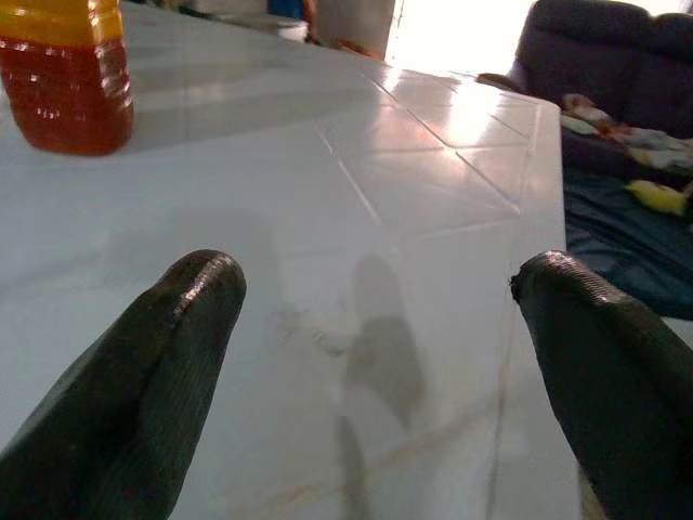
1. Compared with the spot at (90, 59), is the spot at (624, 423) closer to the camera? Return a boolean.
True
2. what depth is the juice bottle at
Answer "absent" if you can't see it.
240 millimetres.
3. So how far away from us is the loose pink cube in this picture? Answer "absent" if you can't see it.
absent
